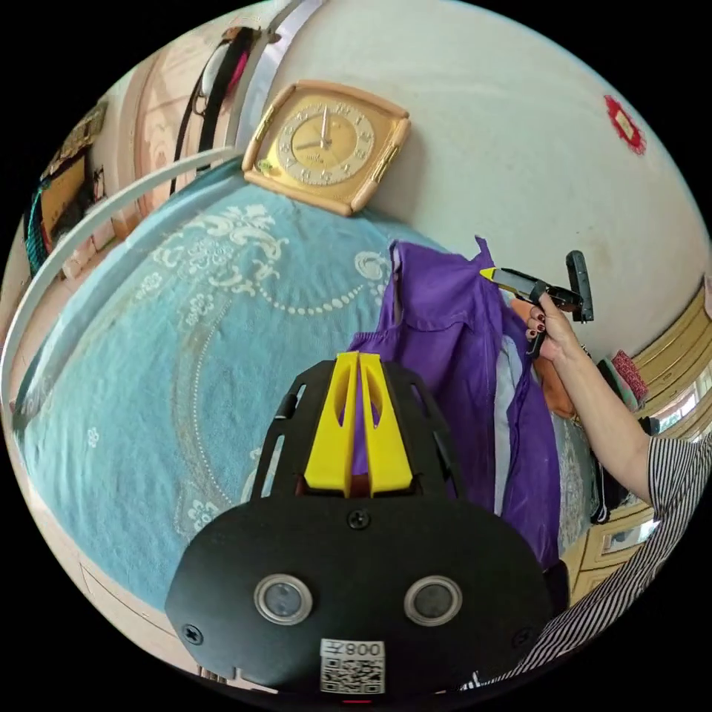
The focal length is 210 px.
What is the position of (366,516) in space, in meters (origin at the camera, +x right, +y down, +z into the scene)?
(0.002, 0.042, 0.048)

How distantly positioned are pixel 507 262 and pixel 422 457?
0.914m

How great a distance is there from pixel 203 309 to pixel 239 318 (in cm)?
6.2

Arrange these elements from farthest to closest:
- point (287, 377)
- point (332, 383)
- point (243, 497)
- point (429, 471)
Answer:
point (287, 377), point (243, 497), point (332, 383), point (429, 471)

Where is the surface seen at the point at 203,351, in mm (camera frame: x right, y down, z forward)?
(-210, -17, 234)

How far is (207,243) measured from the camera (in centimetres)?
30.2

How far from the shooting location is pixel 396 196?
57.3cm

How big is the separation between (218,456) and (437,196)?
33.94 inches

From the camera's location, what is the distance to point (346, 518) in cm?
4.7

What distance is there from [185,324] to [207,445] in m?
0.175

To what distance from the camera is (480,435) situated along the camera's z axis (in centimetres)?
30.5

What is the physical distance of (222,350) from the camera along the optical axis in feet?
0.806

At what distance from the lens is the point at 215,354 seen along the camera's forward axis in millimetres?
240

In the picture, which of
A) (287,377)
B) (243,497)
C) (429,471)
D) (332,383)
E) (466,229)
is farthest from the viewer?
(466,229)

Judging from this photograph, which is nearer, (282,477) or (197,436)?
(282,477)

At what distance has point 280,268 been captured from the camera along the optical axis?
0.341 m

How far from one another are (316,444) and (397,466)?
0.030m

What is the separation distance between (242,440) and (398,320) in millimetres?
287

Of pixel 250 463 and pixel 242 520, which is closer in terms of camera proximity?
pixel 242 520

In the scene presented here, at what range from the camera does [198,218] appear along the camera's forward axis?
31.6cm

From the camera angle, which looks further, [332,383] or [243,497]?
[243,497]

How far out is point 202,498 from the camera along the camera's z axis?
0.163m

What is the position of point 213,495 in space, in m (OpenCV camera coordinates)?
(-0.164, 0.148, 0.170)
